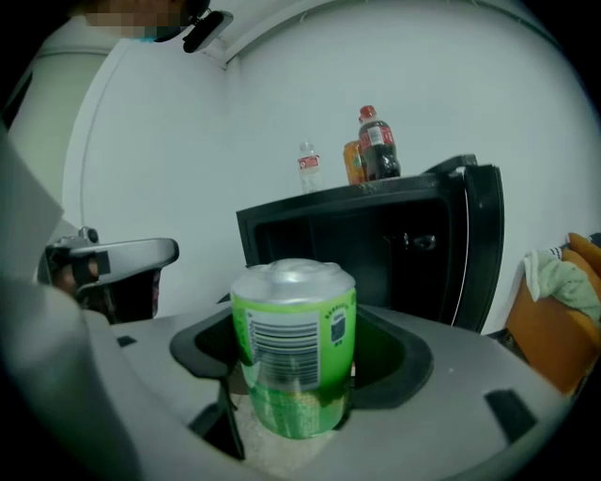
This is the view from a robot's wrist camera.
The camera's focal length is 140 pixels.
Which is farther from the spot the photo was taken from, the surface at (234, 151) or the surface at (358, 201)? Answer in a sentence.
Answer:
That would be the surface at (234, 151).
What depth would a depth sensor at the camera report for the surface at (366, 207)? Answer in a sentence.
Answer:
It's 18.3 cm away.
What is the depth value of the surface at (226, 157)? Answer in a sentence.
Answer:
Its depth is about 91.8 cm.
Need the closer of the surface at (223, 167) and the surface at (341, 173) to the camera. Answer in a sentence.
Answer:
The surface at (341, 173) is nearer.
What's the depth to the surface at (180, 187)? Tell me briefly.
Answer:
Looks like 63.7 cm.
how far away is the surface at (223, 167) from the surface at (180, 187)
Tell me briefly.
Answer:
Around 35.3 cm, point to point.
